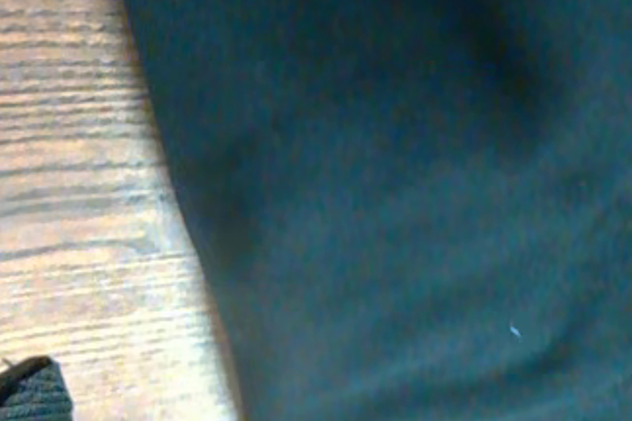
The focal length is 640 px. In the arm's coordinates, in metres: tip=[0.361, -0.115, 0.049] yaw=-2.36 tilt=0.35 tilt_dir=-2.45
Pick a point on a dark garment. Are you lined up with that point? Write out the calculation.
Dark garment: pixel (511, 102)
Going straight down, the gripper lands at: (287, 222)
Error right in the image ≈ 0.053 m
Error up in the image ≈ 0.021 m
Image right, in the arm's axes = (cos(yaw), sin(yaw)) = (cos(-2.36), sin(-2.36)) = (-0.710, -0.704)
Image up, in the arm's axes = (-sin(yaw), cos(yaw)) = (0.704, -0.710)
Move = error right × image right + error up × image up = 0.053 × (-0.710, -0.704) + 0.021 × (0.704, -0.710) = (-0.023, -0.052) m
New position = tip + move = (0.361, -0.115) + (-0.023, -0.052) = (0.338, -0.167) m
Length of the move = √((-0.023)² + (-0.052)²) = 0.057 m
Lined up (within 0.02 m)? 0.057 ≥ 0.02, so no
